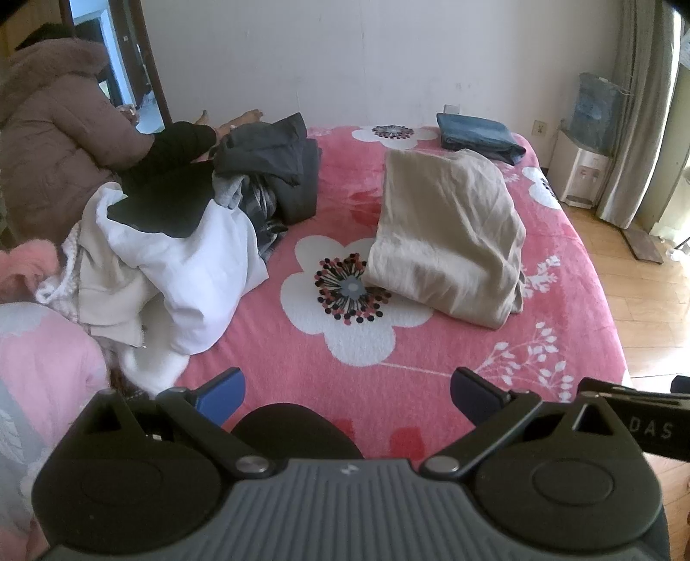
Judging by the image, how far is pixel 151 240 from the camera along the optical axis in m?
0.436

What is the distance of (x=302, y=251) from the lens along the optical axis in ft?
1.963

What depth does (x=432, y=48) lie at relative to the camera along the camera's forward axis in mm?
1244

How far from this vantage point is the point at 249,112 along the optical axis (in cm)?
121.6

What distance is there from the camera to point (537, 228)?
1.953 feet

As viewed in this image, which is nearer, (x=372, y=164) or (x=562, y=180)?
(x=372, y=164)

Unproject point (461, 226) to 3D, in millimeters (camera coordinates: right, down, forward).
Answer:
(177, -110, 491)

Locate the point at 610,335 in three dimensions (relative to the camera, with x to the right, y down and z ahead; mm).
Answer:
(463, 73, 433)

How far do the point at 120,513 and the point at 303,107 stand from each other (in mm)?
1980

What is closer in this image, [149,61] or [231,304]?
[231,304]

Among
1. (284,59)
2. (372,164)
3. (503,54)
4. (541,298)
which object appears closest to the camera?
(541,298)

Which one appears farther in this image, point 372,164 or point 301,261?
point 372,164

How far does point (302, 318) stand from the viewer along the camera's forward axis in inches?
19.98

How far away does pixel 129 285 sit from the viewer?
0.402m

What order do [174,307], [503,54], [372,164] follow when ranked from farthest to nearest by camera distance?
[503,54] → [372,164] → [174,307]

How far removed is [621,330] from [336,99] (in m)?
1.828

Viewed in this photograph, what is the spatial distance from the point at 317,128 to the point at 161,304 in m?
0.806

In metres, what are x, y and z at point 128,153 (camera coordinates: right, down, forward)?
(-0.575, -0.364, 0.627)

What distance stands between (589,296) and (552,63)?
1.472m

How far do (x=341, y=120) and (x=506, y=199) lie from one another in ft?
4.908

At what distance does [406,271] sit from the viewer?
1.556ft

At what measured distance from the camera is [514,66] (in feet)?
3.901

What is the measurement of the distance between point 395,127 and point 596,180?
4.059 ft
